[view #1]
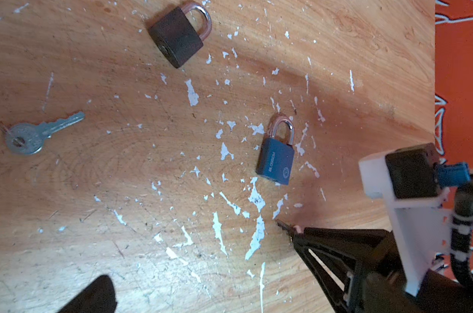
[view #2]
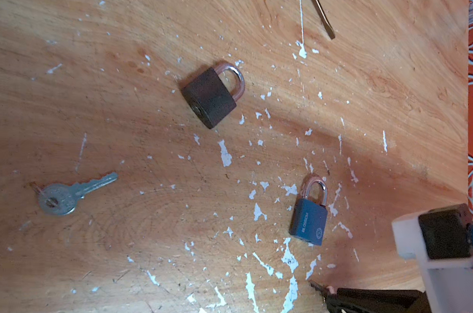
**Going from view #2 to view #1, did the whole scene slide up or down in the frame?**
up

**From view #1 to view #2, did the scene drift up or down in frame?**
down

